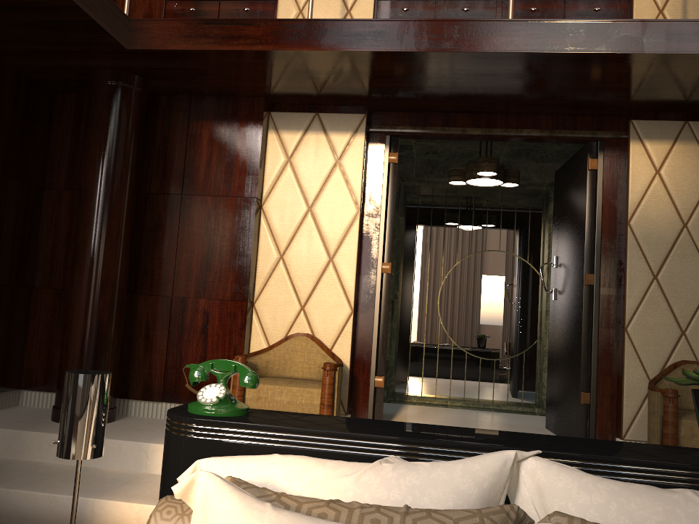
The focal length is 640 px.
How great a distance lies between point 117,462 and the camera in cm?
304

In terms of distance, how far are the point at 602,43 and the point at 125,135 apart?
2498 mm

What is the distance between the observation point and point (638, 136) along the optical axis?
3.61 meters

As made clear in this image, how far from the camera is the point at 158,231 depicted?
3821 millimetres

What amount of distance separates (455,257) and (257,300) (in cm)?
232

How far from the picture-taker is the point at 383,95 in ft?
12.0

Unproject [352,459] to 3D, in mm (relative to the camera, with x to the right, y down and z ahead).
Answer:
(7, 441, 1435)

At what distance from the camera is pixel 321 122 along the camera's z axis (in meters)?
3.86

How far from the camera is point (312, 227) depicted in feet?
12.4

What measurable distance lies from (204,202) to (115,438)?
1.41 meters

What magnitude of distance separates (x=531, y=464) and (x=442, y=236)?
442cm

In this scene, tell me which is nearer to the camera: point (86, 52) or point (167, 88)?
point (86, 52)

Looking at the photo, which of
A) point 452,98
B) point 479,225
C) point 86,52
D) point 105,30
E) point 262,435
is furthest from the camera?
point 479,225

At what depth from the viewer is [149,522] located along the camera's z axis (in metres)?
1.28

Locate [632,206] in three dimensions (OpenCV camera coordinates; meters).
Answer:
(1.57, -0.31, 3.56)

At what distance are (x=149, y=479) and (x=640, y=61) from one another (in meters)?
2.96

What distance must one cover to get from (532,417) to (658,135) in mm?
2353

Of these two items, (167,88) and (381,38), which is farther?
(167,88)

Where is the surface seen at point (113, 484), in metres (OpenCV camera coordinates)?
(-1.02, 0.96, 2.79)

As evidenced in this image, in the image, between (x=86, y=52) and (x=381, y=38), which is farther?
(x=86, y=52)

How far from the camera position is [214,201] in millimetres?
3789

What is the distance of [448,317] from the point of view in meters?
5.52

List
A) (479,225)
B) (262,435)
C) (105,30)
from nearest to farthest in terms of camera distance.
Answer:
(262,435) < (105,30) < (479,225)
